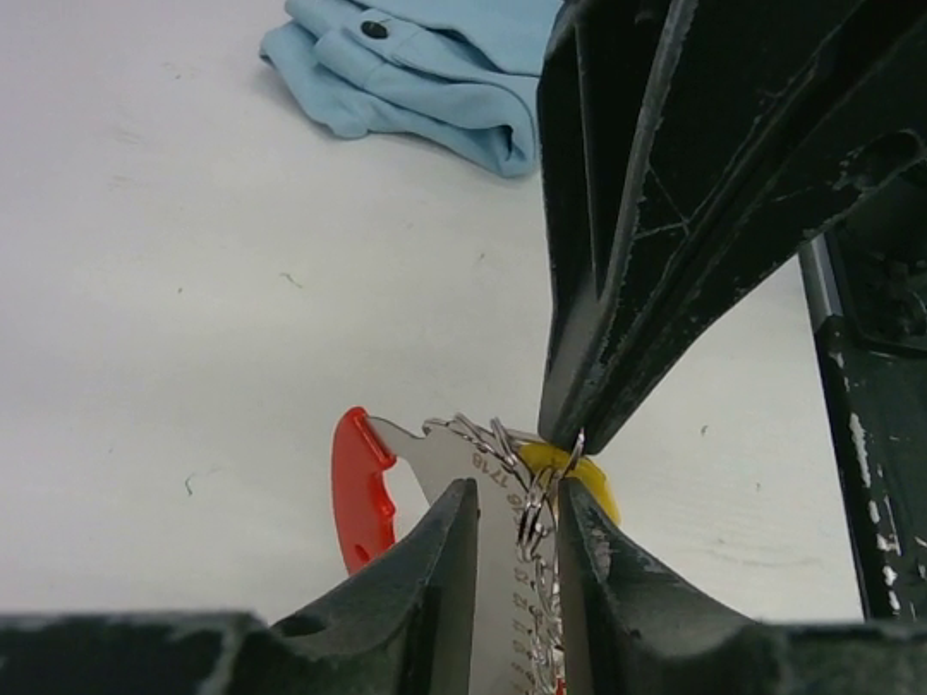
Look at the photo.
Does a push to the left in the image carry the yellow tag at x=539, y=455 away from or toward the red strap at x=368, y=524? toward
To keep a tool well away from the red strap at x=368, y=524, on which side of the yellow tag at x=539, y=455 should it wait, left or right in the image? right
